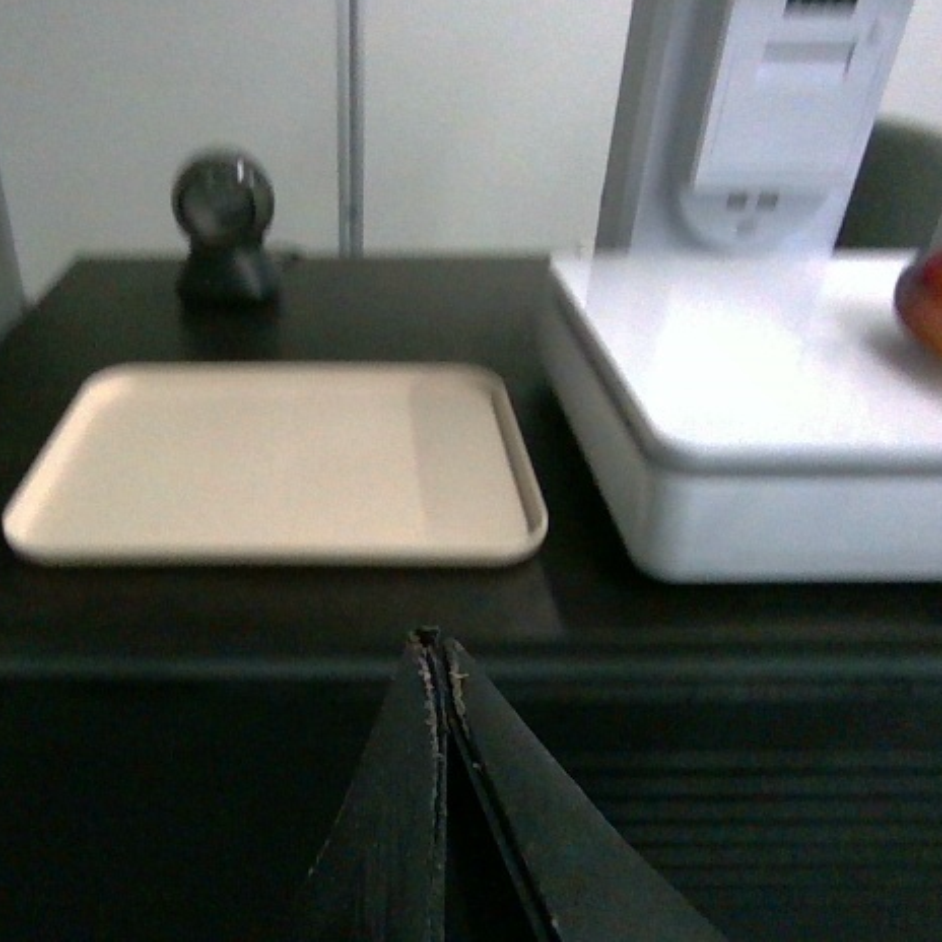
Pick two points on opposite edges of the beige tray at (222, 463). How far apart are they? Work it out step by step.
True span ≈ 30.1 cm
Edge pixels: (35, 463), (528, 463)
Span in the image = 528 - 35 = 493 px
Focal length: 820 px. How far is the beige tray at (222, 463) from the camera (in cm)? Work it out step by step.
Depth = focal length * true span / span in the image = 820 * 30.1 / 493 = 50.1 cm
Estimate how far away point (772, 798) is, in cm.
43.4
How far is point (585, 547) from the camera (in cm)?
44.3
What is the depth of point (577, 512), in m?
0.47
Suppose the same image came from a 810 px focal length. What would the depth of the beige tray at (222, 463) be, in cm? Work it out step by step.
Depth = focal length * true span / span in the image = 810 * 30.1 / 493 = 49.5 cm
